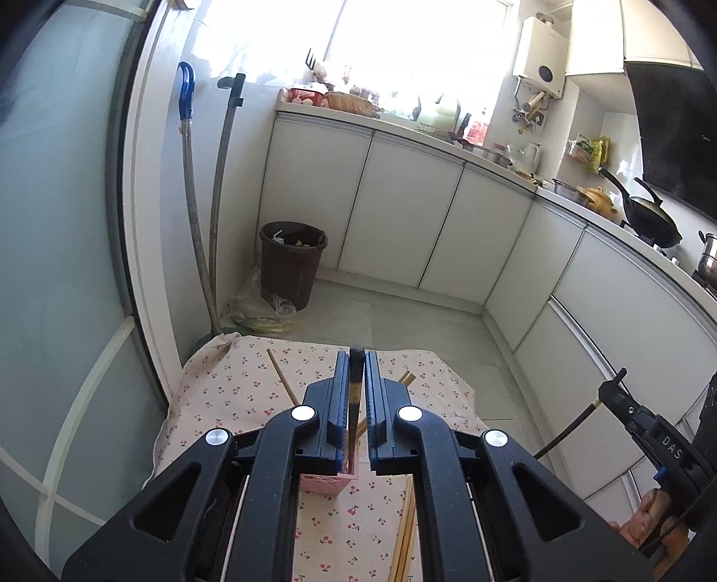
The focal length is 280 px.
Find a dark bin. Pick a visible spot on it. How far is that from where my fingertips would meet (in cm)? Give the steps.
Where the fingertips would meet: pixel (358, 364), depth ~ 13.1 cm
Dark bin: pixel (290, 267), depth ~ 95.8 cm
Ahead = object depth - fingertip depth = 95.8 - 13.1 = 82.7 cm
Right of the fingertips ~ -24.4 cm
Down from the fingertips ~ -12.1 cm
Total distance = sqrt(ahead**2 + right**2 + down**2) = sqrt(82.7**2 + (-24.4)**2 + (-12.1)**2) = 87.1 cm
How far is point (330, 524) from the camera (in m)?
0.286
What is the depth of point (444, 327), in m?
1.290
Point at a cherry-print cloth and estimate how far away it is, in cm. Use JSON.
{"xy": [230, 387], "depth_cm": 44.5}
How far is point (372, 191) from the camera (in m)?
1.089
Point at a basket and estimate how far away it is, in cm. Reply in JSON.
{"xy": [342, 101], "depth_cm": 96.9}
